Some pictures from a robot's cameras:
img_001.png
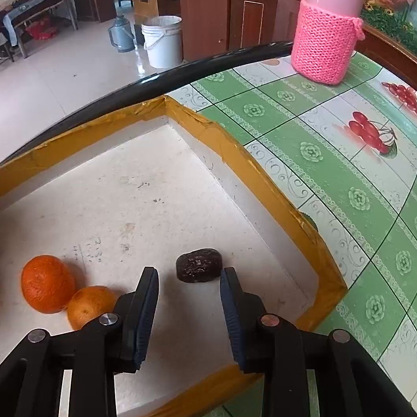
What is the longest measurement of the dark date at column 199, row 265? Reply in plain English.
2.6 centimetres or so.
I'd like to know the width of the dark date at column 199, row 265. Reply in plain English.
Around 1.8 centimetres, I'd say.
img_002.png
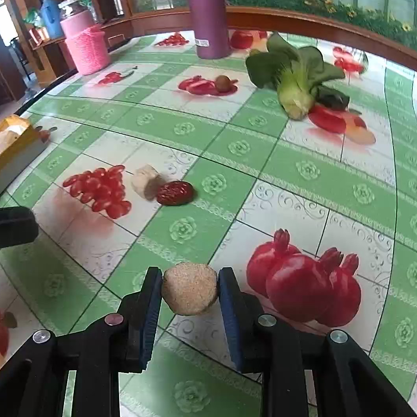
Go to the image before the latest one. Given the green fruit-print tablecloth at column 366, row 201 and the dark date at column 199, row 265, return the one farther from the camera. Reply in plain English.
The green fruit-print tablecloth is farther.
